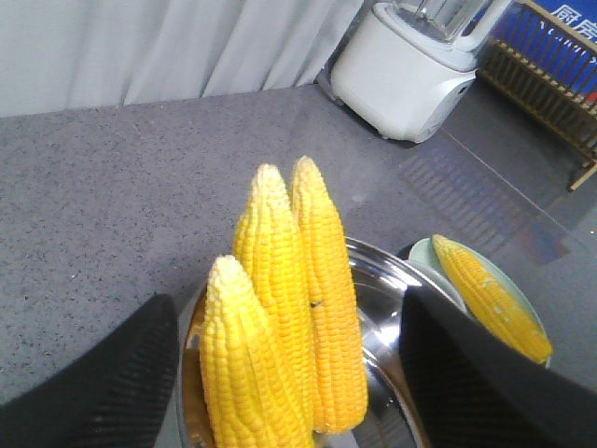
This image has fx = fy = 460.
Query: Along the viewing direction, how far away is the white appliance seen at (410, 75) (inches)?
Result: Approximately 29.2 in
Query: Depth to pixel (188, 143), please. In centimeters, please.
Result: Approximately 58.5 cm
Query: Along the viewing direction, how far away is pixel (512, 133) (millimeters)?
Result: Approximately 1214 mm
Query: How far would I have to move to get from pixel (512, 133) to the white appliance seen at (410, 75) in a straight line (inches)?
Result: Approximately 24.1 in
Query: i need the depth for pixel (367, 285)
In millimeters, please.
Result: Approximately 362 mm
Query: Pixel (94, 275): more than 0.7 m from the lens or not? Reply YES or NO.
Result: NO
